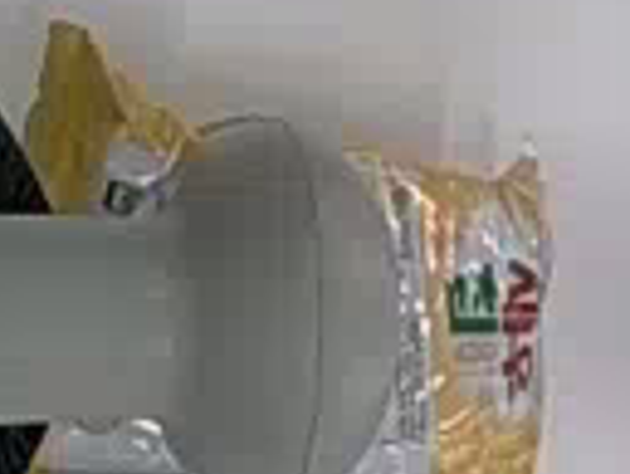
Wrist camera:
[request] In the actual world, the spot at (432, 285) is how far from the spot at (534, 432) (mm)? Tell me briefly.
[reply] Looks like 92 mm.
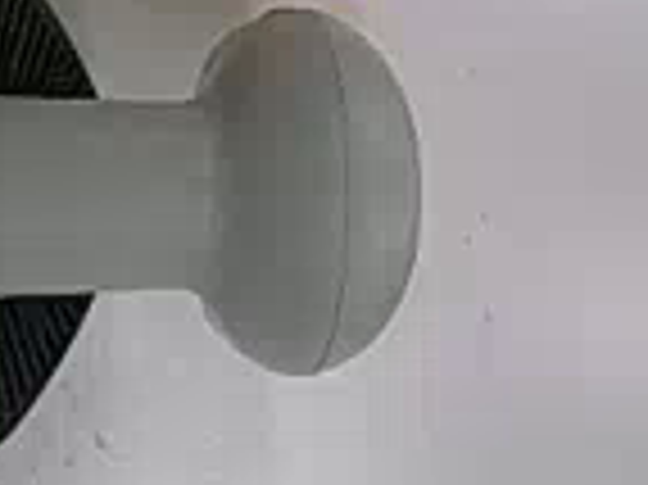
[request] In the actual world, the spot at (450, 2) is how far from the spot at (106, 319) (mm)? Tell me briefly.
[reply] Looks like 176 mm.
